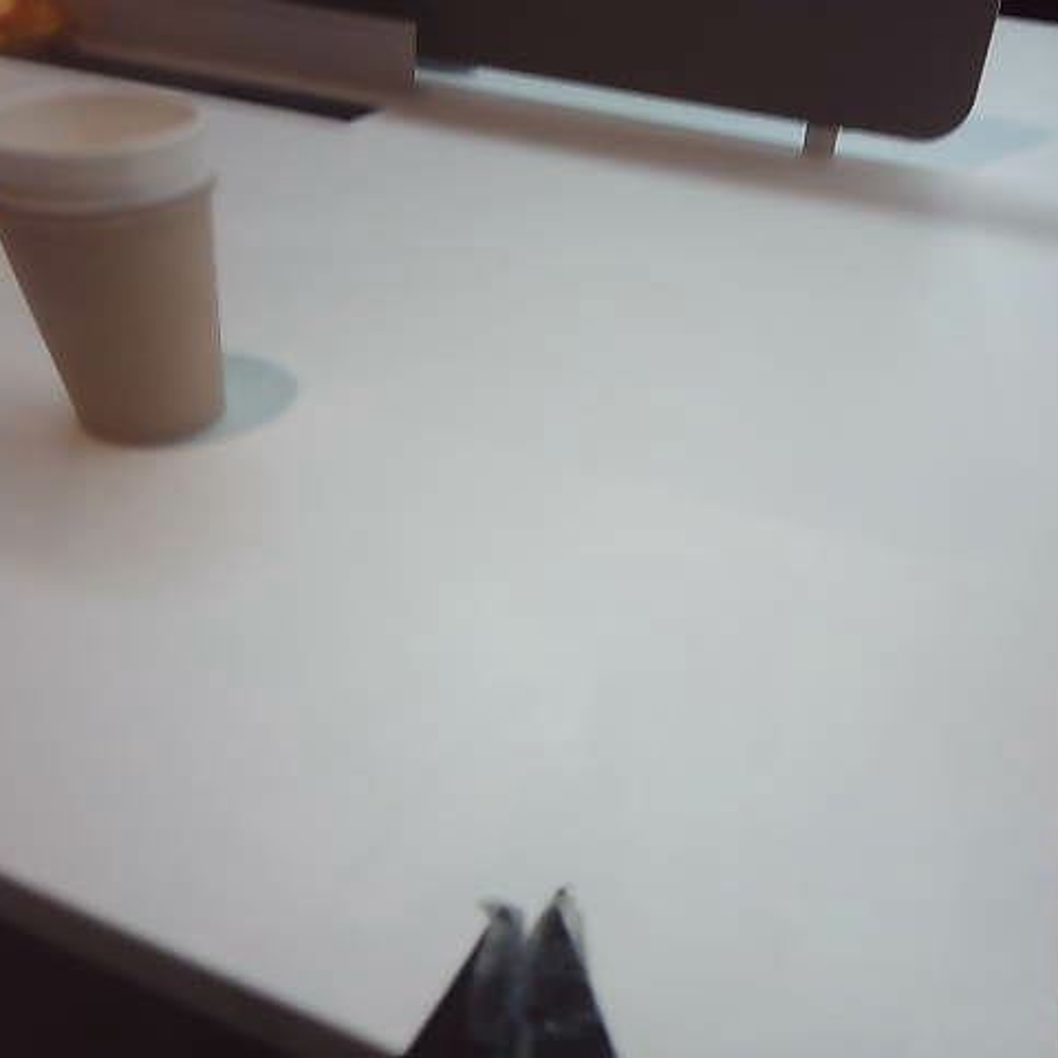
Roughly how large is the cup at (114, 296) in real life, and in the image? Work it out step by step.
Actual size ~ 12.5 cm
Endpoints: (72, 90), (145, 442)
Apparent size = sqrt((145 - 72)**2 + (442 - 90)**2) = 359 px
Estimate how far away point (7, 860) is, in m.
0.24
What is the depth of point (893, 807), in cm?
26.6
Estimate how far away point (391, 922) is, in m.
0.23
